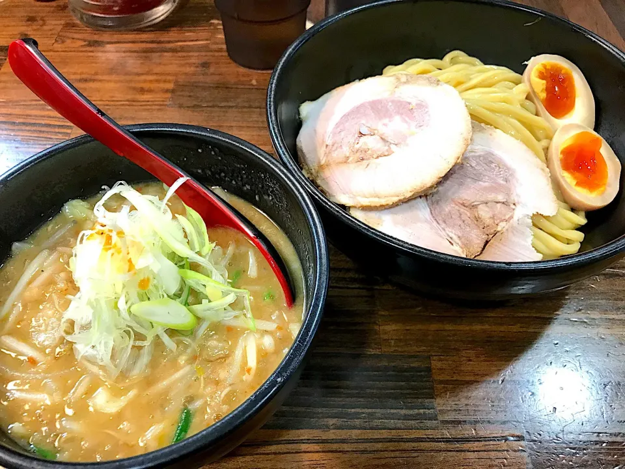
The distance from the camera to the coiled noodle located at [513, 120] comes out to 38.6cm.
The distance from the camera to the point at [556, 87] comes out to 39.7cm.
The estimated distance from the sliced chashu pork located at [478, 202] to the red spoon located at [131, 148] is 16.9cm.
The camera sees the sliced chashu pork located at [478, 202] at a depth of 34.6cm.
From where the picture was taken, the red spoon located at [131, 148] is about 30.8cm away.
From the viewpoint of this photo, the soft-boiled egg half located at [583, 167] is 37.0cm away.
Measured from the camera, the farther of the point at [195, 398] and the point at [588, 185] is the point at [588, 185].
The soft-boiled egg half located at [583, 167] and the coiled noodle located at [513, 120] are 4.6cm apart.
